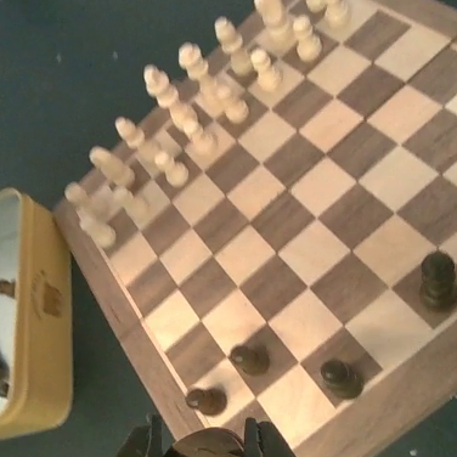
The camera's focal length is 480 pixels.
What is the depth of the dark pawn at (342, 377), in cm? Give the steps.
Real span ≈ 1.4 cm
Edge pixels: (330, 390), (352, 368)
Span in the image = √((352 − 330)² + (390 − 368)²) = 31 px
Depth = focal length × real span / span in the image = 480 × 1.4 / 31 = 21.7 cm
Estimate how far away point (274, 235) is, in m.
0.288
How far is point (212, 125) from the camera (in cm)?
34.1
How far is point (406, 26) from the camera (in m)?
0.291
